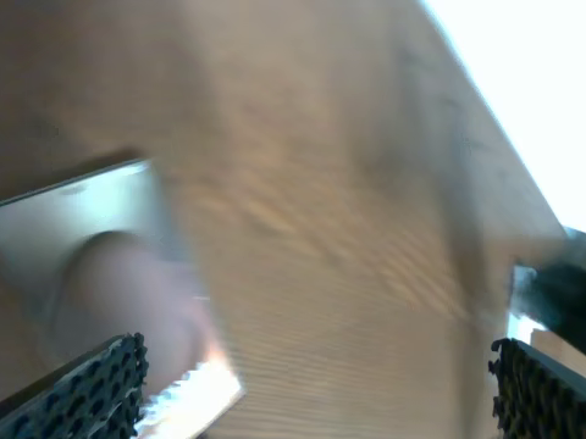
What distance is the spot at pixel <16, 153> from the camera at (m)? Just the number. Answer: 0.194
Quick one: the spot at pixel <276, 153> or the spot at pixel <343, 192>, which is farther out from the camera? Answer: spot at pixel <343, 192>
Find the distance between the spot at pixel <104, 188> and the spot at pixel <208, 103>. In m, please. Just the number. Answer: 0.091
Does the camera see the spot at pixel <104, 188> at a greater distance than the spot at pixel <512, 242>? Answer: no
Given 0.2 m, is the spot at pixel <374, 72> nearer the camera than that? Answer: no
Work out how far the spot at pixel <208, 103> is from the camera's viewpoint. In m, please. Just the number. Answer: 0.265
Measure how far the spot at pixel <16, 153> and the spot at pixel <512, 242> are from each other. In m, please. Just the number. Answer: 0.742
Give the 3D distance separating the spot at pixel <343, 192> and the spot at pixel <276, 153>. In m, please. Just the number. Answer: 0.085
